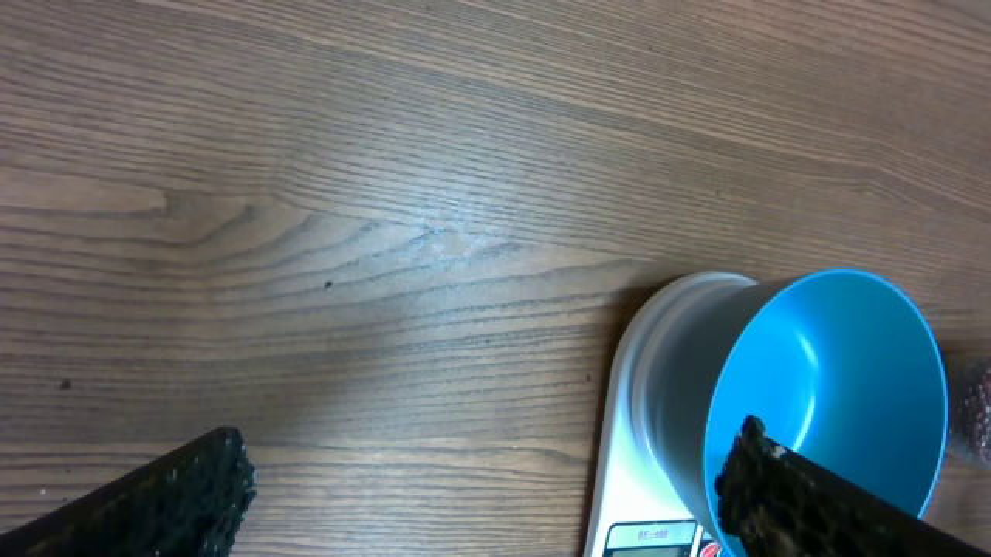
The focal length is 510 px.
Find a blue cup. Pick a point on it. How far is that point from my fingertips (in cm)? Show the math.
Where the fingertips would meet: at (492, 457), depth ≈ 9.5 cm
Blue cup: at (810, 353), depth ≈ 31.9 cm
Forward = object depth - fingertip depth = 31.9 - 9.5 = 22.4 cm
Right of the fingertips ≈ 20.1 cm
Down from the fingertips ≈ 1.4 cm
Total distance = √(forward² + right² + down²) = √(22.4² + 20.1² + 1.4²) = 30.1 cm
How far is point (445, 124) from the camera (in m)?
0.285
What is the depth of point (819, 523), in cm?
7.2
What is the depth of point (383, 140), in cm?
27.4
